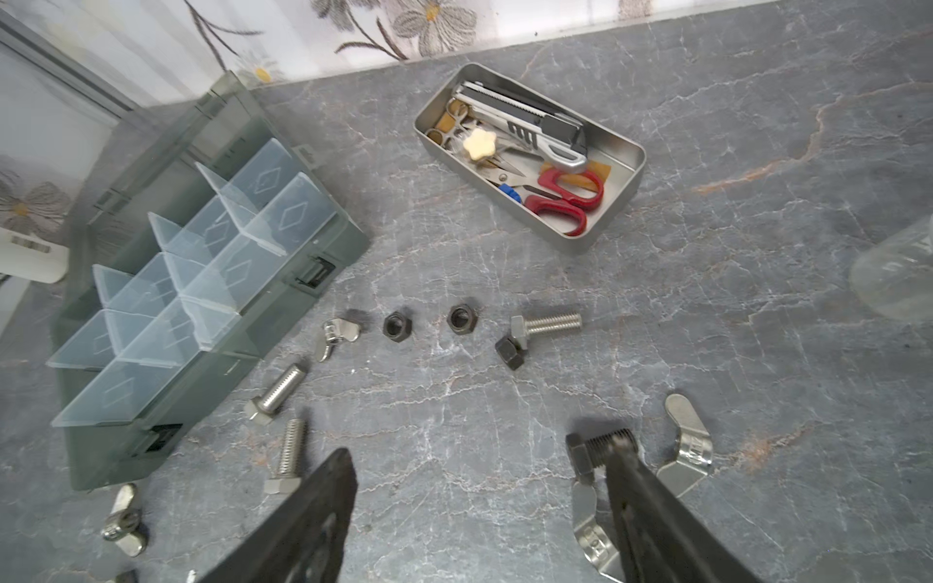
1. Compared with the right side of the image, does the left side show less or more of the metal tin at pixel (613, 150)?
[A] more
[B] less
[B]
2. Suppose the metal tin at pixel (613, 150) gets bumped rightward in the photo. Does that move it toward the centre?
[A] yes
[B] no
[B]
